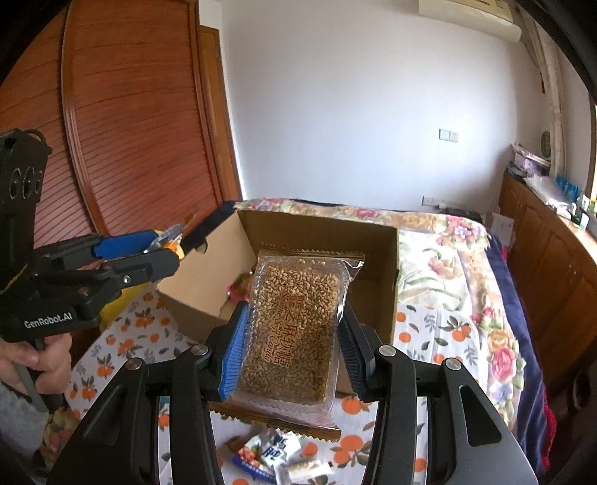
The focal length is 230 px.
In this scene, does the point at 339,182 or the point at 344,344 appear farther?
the point at 339,182

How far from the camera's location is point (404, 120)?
1429 millimetres

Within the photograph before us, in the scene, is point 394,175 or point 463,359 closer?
point 463,359

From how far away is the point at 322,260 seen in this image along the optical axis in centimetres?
12.0

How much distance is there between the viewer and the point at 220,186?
3.975 feet

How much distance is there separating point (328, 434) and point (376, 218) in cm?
115.5

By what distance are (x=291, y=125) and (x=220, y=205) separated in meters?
1.056

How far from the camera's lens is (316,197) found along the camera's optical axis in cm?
212.0

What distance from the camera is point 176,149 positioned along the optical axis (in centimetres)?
88.0

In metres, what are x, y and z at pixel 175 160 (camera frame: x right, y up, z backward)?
(-0.528, 0.392, -0.891)

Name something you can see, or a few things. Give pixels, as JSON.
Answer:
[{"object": "clear sesame candy pack", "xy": [295, 332]}]

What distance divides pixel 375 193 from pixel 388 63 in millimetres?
1137

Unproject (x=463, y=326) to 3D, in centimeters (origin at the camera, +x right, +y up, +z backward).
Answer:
(29.2, -13.5, -29.5)

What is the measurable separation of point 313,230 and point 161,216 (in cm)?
77.8

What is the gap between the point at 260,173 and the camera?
7.163 ft

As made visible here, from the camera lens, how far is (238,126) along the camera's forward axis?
1953 millimetres

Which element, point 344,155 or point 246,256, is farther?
point 344,155

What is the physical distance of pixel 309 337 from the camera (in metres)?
0.096
